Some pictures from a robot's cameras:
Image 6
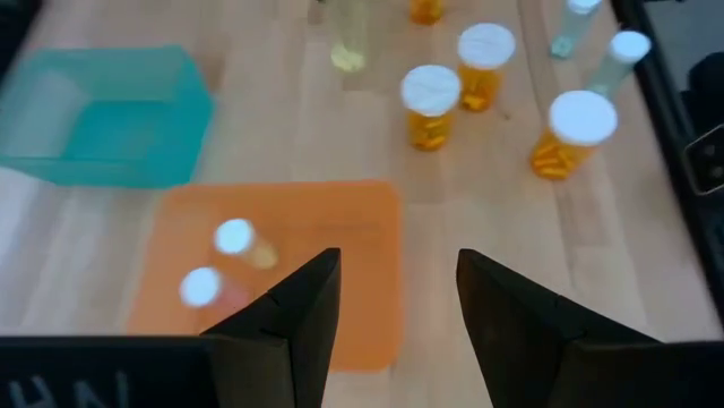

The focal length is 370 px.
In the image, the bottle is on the right.
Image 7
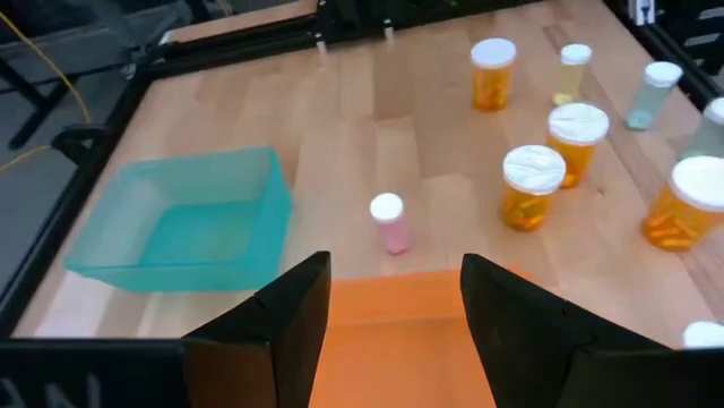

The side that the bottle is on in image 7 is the right.
